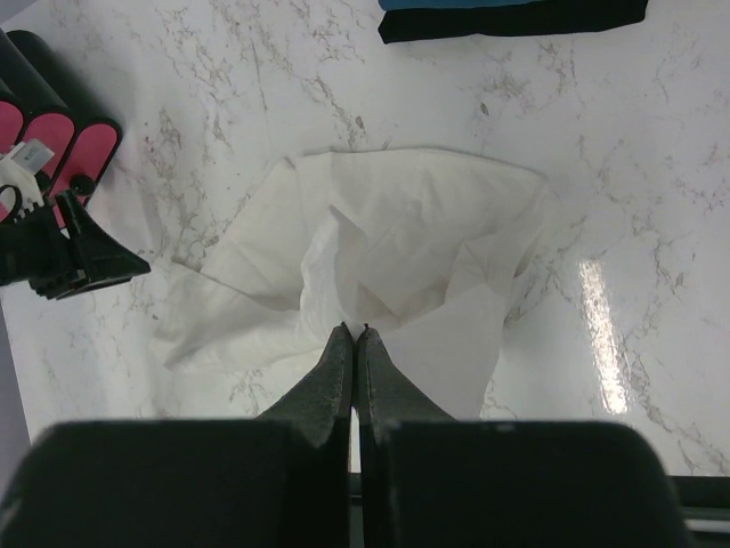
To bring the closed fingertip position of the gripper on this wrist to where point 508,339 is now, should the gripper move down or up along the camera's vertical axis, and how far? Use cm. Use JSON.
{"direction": "down", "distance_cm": 4.2}

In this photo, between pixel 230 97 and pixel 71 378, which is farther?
pixel 71 378

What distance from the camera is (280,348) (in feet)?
1.587

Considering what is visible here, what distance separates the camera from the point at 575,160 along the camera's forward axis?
1.302ft

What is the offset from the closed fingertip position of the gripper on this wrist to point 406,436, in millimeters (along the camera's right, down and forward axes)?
(5, -8, -114)

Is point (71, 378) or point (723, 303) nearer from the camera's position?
point (723, 303)

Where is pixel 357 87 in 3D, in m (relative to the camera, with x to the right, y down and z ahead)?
(-0.005, -0.198, 0.469)

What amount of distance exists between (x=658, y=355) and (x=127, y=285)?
25.34 inches

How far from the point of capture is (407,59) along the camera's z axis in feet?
1.463

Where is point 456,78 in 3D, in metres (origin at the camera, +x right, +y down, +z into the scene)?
(0.091, -0.191, 0.429)

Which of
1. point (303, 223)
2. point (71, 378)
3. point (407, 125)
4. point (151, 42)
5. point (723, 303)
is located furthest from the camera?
point (71, 378)

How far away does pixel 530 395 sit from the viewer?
0.431 meters

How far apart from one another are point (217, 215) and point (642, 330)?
476 millimetres

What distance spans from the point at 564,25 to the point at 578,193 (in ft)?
0.472

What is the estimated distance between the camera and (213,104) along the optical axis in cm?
54.2

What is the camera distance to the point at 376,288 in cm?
45.6

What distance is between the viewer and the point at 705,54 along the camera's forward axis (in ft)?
1.161

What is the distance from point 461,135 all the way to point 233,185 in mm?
277

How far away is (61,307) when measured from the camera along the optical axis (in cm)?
69.0

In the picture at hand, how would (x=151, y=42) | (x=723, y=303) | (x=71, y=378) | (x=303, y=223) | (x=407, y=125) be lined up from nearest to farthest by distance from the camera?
(x=723, y=303)
(x=407, y=125)
(x=303, y=223)
(x=151, y=42)
(x=71, y=378)

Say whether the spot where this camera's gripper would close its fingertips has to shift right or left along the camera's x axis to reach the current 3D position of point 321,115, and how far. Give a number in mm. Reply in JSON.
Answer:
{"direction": "left", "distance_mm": 44}

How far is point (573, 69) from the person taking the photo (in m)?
0.391

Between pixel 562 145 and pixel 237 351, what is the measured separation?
1.302ft

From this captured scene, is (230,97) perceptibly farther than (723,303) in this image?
Yes

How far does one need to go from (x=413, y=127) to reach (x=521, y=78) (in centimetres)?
10.9

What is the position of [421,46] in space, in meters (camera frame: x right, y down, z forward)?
(0.058, -0.227, 0.440)

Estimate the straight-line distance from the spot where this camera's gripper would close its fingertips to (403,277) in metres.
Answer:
0.307
